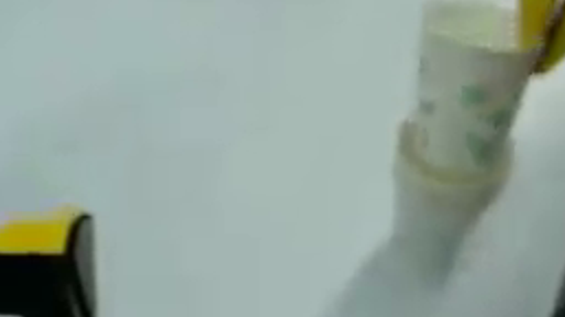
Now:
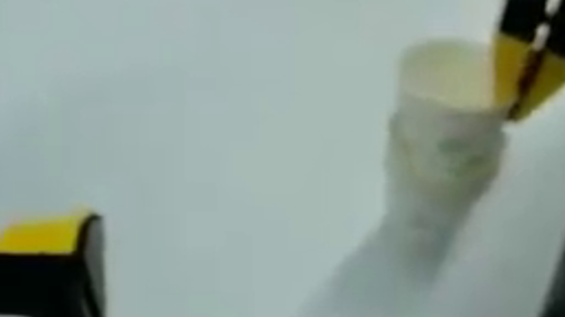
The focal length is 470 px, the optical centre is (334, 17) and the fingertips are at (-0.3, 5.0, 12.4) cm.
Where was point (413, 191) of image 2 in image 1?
[421, 201]
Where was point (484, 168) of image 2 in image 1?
[493, 174]
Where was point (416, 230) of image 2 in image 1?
[422, 242]
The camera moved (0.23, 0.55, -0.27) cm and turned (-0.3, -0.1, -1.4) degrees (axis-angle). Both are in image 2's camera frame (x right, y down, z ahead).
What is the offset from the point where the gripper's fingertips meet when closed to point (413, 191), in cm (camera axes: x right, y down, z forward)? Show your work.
Same point in image 1: (421, 201)
Lens distortion: too large to triangulate
Depth by eye ≈ 25.9 cm
Right of the camera ≈ 4.7 cm
Down from the camera ≈ 10.2 cm
From the fingertips = (right, down, depth) - fingertips = (4.7, 10.2, 25.9) - (-0.3, 5.0, 12.4) = (5.0, 5.2, 13.5) cm
Between the fingers? no
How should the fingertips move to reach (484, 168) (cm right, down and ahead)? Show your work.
Same point in image 1: (493, 174)
Lens distortion: too large to triangulate
Depth by eye ≈ 24.6 cm
Right of the camera ≈ 8.5 cm
Down from the camera ≈ 8.5 cm
From the fingertips = (right, down, depth) - fingertips = (8.5, 8.5, 24.6) - (-0.3, 5.0, 12.4) = (8.8, 3.5, 12.2) cm
Between the fingers? no
